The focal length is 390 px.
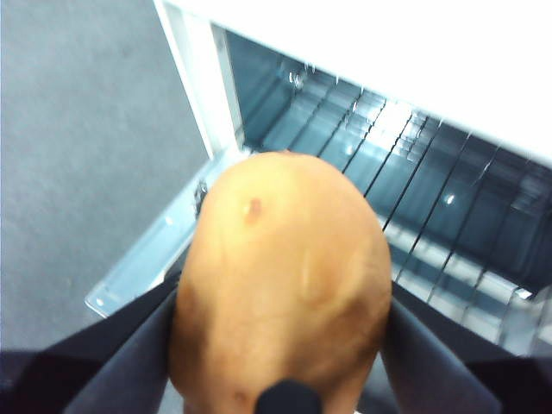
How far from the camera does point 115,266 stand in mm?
342

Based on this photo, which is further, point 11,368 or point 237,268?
point 237,268

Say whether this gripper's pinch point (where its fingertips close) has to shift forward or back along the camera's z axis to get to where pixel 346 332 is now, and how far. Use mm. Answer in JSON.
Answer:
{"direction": "back", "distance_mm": 47}

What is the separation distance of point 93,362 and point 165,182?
31.9 cm

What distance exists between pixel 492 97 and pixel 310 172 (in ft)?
0.357

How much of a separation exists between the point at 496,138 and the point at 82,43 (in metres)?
0.471

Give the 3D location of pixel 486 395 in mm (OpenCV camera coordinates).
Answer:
(37, 35, 71)

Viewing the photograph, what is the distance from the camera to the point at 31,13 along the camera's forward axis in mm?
485

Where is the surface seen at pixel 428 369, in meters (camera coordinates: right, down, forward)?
(0.034, 0.038, 0.092)

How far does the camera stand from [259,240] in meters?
0.085

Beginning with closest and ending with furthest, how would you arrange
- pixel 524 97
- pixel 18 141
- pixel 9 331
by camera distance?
pixel 524 97, pixel 9 331, pixel 18 141

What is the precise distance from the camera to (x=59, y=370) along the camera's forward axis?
0.206 feet

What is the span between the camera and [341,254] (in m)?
0.088

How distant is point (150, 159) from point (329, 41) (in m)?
0.262

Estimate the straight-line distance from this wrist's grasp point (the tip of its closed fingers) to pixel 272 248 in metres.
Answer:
0.052

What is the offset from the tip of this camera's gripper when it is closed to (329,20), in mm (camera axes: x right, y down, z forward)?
(22, -112, 47)

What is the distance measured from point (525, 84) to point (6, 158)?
0.442 meters

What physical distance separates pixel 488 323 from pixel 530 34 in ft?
0.712

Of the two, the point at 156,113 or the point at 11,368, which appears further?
the point at 156,113

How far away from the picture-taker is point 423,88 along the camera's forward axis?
16.7 centimetres

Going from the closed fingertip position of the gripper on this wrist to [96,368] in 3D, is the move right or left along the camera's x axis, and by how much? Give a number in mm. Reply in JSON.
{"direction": "left", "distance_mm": 35}

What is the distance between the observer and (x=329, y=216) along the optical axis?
0.090m

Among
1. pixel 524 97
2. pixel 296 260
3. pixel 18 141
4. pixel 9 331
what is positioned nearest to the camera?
pixel 296 260

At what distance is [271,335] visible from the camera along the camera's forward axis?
7.9 cm

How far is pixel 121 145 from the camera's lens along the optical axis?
0.397 m

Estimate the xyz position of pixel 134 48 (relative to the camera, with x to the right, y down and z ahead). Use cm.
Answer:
(-17.2, -18.3, 45.5)

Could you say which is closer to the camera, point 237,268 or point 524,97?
point 237,268
